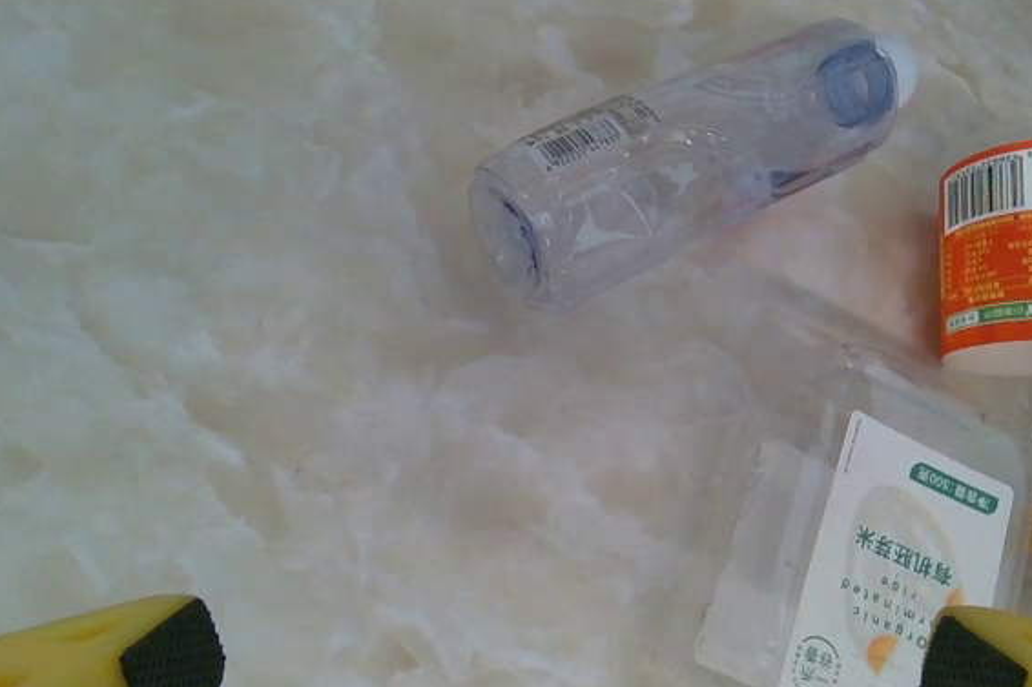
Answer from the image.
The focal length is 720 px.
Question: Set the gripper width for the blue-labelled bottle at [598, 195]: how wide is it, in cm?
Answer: It's about 5.2cm across.

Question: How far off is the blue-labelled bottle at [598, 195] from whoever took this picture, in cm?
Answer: Roughly 21.2cm from the viewpoint.

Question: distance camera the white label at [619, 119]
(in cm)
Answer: Roughly 21.9cm from the viewpoint.

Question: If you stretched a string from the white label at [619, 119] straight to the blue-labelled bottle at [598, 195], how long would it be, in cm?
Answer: Straight line: 2.7cm.

